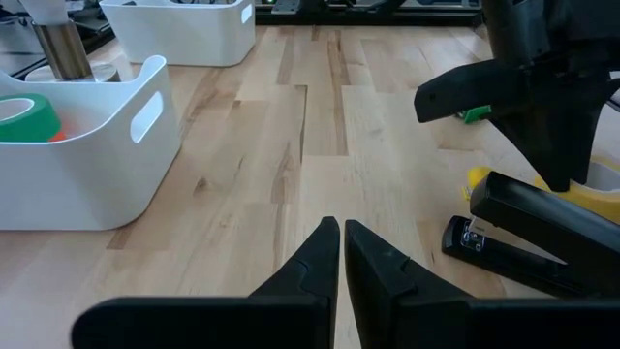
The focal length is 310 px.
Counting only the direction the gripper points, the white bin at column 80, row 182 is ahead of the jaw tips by 0.081 metres.
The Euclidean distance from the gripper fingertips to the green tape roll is 0.284 metres.
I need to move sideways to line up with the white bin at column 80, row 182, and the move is 0.153 metres to the left.
